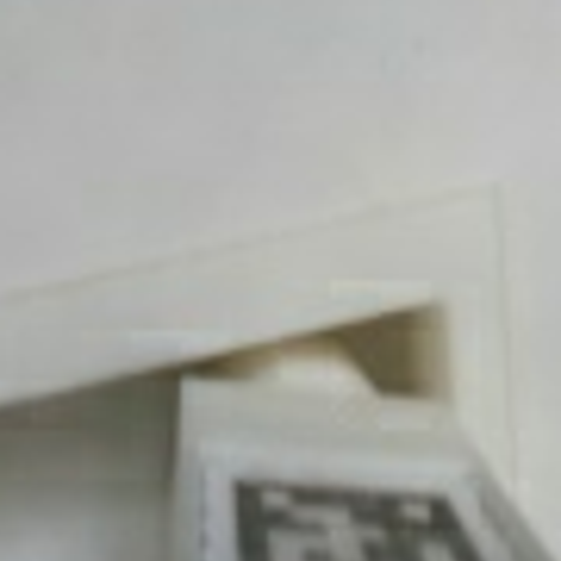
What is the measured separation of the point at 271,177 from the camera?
113 mm

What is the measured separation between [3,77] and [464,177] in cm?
5.3

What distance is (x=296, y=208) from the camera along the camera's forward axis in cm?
11.3

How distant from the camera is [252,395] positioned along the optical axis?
106 millimetres

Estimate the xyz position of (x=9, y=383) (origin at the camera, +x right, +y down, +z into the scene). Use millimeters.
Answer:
(-31, 7, 111)

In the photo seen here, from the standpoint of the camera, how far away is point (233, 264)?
0.370 ft

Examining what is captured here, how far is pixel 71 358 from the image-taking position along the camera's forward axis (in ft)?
0.367

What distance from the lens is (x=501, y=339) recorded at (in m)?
0.116

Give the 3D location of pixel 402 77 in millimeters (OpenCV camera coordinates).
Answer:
(14, -13, 113)

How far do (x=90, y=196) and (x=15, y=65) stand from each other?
11mm

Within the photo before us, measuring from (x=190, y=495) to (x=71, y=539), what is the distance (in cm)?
6.1

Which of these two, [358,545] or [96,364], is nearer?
[358,545]

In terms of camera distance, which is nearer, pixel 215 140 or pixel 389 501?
pixel 389 501

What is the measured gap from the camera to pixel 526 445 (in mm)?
117

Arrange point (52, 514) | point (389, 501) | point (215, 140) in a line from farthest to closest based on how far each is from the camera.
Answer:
point (52, 514), point (215, 140), point (389, 501)

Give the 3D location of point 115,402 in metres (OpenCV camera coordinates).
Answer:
(-0.023, 0.010, 0.138)

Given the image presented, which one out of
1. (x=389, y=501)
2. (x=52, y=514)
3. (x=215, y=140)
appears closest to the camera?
(x=389, y=501)

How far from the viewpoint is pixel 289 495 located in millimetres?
85

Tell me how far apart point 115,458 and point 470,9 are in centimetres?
6.1

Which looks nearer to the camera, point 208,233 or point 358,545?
point 358,545

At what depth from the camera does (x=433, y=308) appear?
0.115 m

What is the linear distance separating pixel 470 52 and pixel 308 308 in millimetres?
25
